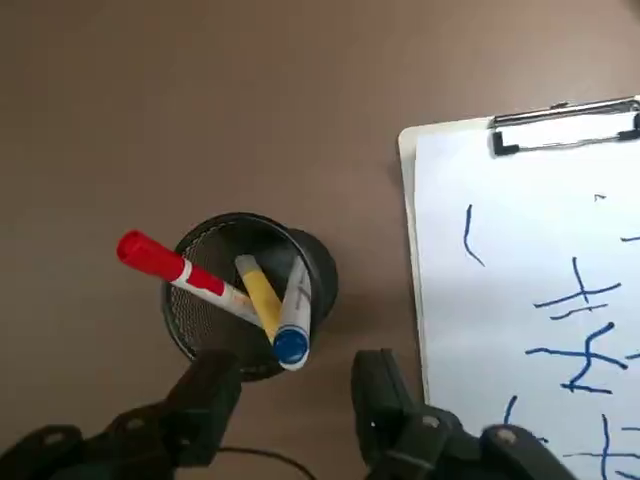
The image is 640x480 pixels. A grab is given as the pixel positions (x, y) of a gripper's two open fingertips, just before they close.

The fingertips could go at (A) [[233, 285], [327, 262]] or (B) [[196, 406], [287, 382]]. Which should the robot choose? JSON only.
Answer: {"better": "A", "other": "slips"}

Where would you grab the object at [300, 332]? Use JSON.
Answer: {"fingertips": [[241, 348], [280, 210]]}

